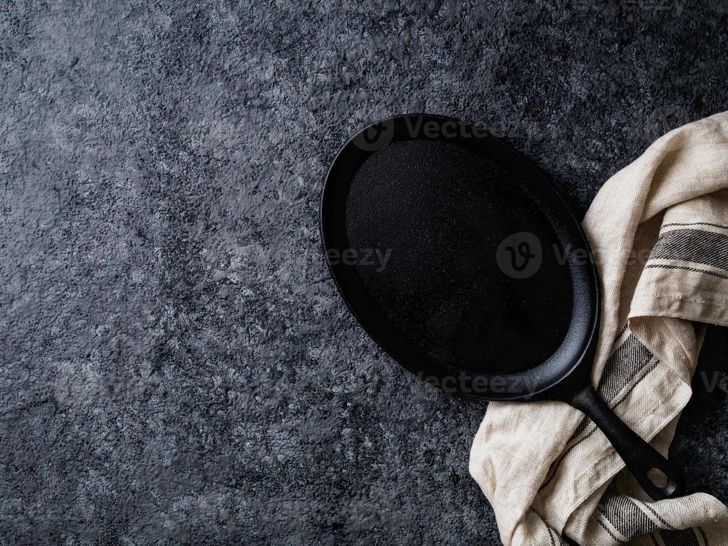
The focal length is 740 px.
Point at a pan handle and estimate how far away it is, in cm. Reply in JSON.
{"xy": [632, 448], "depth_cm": 58.9}
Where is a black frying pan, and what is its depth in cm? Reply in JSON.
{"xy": [472, 272], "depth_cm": 63.8}
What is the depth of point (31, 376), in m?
0.704
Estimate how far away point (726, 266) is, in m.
0.587
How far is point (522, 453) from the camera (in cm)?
61.7
